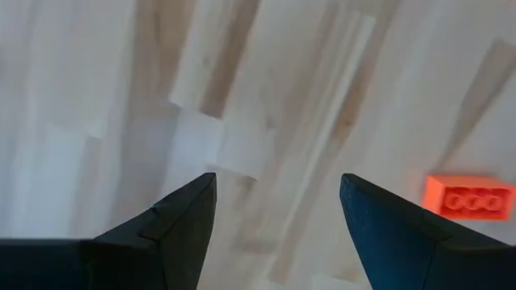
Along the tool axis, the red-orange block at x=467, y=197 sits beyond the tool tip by 10.0 cm.
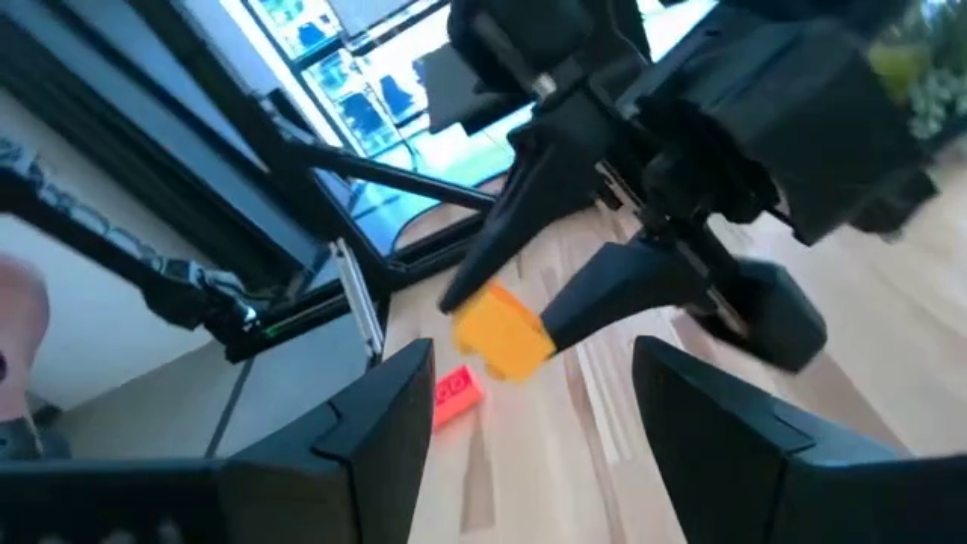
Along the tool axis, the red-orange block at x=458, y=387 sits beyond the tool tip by 29.8 cm.
